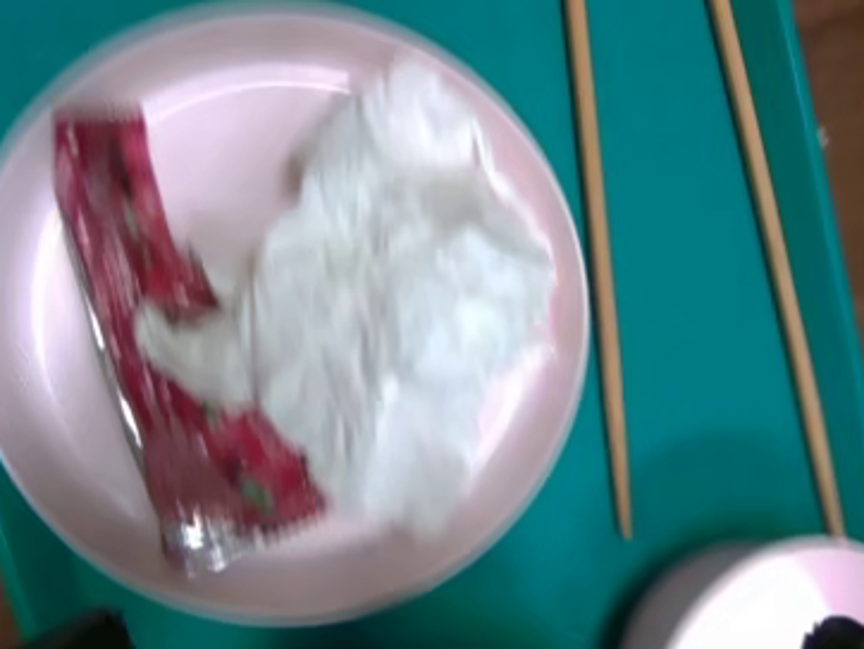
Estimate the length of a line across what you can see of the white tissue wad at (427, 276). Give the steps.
Real span ≈ 10.8 cm
Edge pixels: (279, 431), (509, 192)
Apparent span = √((509 - 279)² + (431 - 192)²) = 332 px
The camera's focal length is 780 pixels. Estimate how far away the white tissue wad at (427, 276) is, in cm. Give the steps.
Distance = focal length · real span / apparent span = 780 · 10.8 / 332 = 25.4 cm
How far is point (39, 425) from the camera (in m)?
0.226
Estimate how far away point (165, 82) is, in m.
0.227
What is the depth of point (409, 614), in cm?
27.1
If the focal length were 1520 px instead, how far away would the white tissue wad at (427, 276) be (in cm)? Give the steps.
Distance = focal length · real span / apparent span = 1520 · 10.8 / 332 = 49.4 cm
